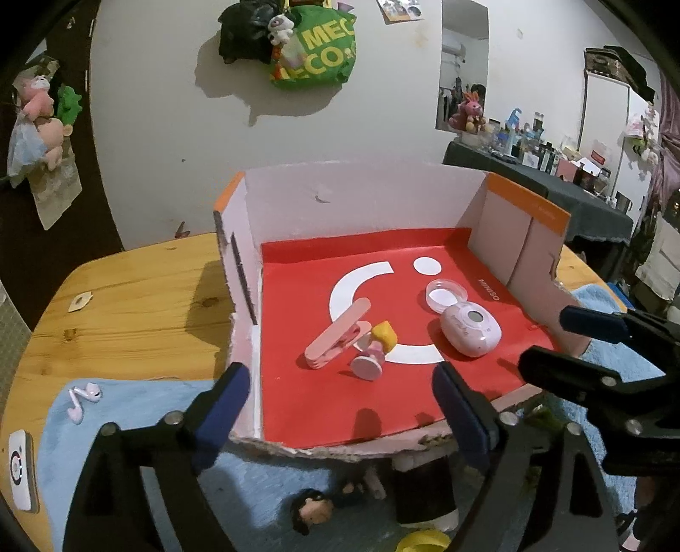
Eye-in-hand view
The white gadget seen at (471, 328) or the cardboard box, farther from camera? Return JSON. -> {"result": "cardboard box"}
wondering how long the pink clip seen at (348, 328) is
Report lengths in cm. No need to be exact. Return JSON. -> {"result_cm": 6}
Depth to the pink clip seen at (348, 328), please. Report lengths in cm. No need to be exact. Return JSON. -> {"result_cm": 18}
